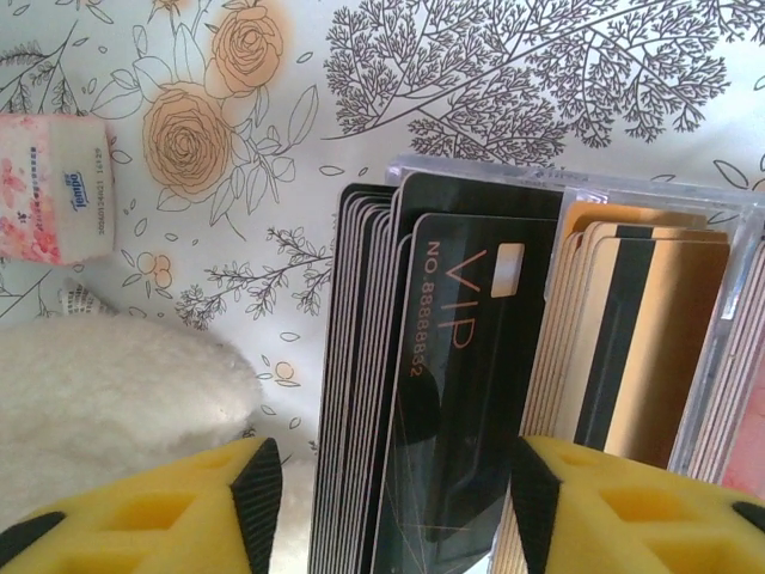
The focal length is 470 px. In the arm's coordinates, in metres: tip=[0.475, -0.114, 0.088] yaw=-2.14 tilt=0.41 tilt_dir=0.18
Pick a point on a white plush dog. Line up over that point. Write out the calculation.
White plush dog: pixel (110, 397)
Where the gripper would land: (395, 458)
Offset right in the image ≈ -0.101 m
Offset up in the image ≈ -0.006 m, after correcting for the viewing angle (in raw pixels, the point is above the landing spot)
Image right, in the arm's axes = (cos(yaw), sin(yaw)) = (cos(-2.14), sin(-2.14)) = (-0.539, -0.842)
Image up, in the arm's axes = (-sin(yaw), cos(yaw)) = (0.842, -0.539)
Move = offset right × image right + offset up × image up = -0.101 × (-0.539, -0.842) + (-0.006) × (0.842, -0.539) = (0.049, 0.088) m
New position = tip + move = (0.475, -0.114) + (0.049, 0.088) = (0.524, -0.026) m
Distance to move = √(0.049² + 0.088²) = 0.101 m
Already lined up (within 0.02 m)? 0.101 ≥ 0.02, so no
